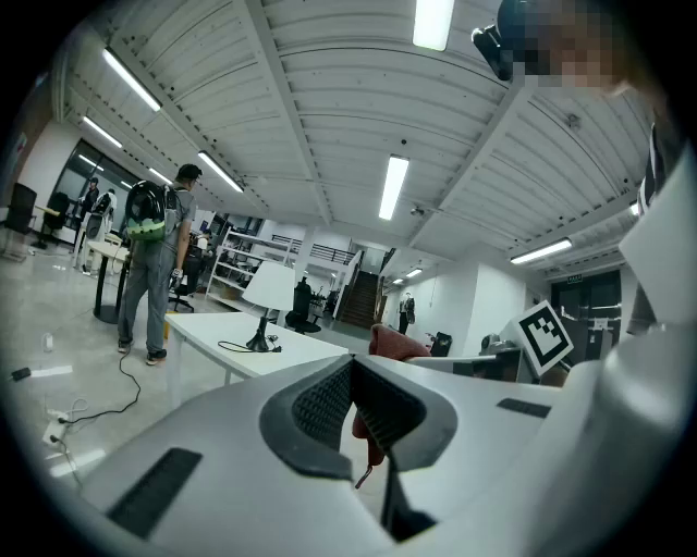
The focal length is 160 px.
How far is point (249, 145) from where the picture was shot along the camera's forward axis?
196.7 cm

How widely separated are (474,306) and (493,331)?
671 millimetres

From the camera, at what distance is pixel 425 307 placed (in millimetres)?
4593

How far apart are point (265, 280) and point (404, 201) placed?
269.0 centimetres

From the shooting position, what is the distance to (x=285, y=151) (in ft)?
6.81

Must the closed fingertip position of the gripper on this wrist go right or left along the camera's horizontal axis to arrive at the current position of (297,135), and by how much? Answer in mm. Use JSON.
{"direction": "left", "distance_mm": 638}

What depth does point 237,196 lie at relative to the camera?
3.64 meters

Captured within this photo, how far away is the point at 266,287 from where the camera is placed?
1.942ft

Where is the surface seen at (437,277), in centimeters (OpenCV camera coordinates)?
(251.5, 4.5, 438.7)

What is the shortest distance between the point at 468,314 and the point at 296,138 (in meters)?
3.87

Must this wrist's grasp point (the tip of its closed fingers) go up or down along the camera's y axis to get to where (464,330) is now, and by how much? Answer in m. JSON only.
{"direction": "down", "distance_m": 0.951}

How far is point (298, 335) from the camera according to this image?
1.03 metres

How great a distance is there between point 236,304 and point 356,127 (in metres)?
4.21

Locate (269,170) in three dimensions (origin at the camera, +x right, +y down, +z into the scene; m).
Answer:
(-1.488, -1.983, 2.573)

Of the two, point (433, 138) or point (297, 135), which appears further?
point (297, 135)

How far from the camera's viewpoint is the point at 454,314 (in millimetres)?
3069

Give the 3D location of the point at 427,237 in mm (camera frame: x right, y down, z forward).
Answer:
(1733, -864, 3408)

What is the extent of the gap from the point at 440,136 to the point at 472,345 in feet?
10.57

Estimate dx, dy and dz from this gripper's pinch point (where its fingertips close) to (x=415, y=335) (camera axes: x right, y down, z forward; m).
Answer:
(2.022, 1.776, 4.591)

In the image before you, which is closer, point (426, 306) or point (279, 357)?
point (279, 357)

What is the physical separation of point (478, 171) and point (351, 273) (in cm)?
392.4

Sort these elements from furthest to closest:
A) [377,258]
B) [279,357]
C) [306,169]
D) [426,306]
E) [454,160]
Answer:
1. [377,258]
2. [426,306]
3. [306,169]
4. [454,160]
5. [279,357]

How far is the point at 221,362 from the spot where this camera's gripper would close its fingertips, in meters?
0.64

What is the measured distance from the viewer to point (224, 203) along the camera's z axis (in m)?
4.14

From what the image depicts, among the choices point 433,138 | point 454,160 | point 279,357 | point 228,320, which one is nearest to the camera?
point 279,357

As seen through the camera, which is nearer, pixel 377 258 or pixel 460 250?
pixel 460 250

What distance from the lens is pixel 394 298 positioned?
200.33 inches
